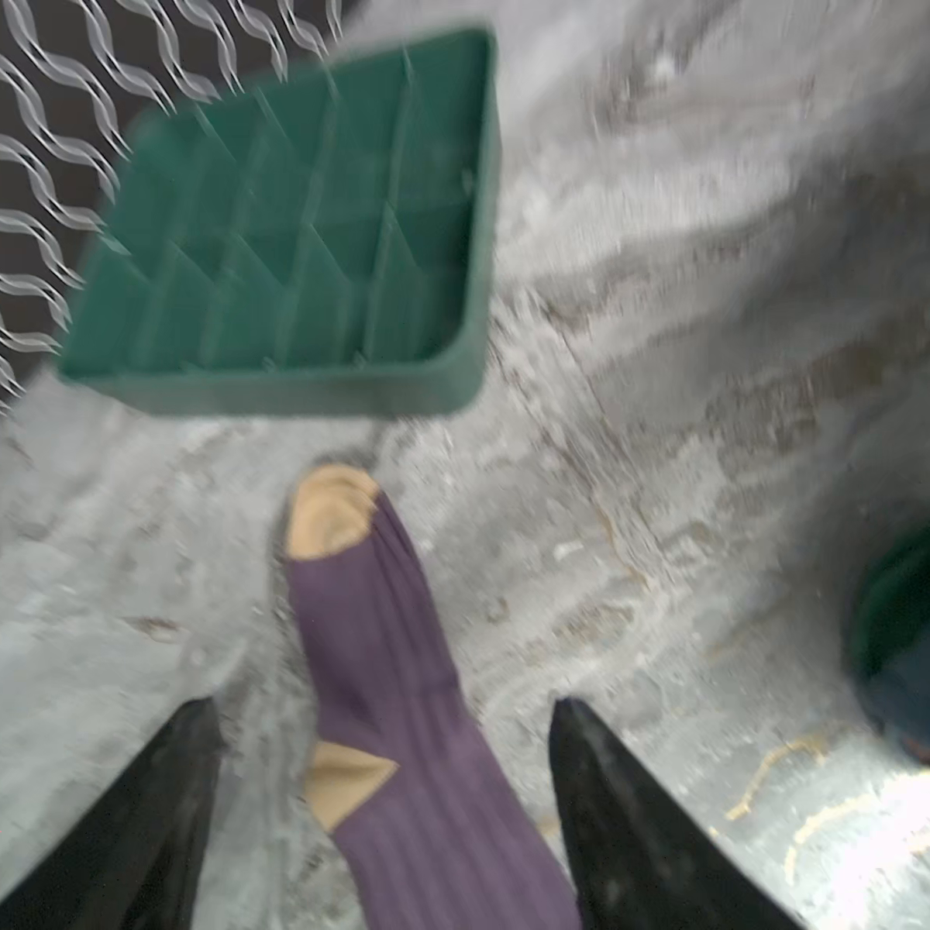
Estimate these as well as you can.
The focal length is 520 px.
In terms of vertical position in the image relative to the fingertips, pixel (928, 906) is further down.
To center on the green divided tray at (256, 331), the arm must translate left.
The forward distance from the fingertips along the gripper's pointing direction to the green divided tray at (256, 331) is 30.3 cm.
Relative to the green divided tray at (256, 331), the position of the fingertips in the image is lower.
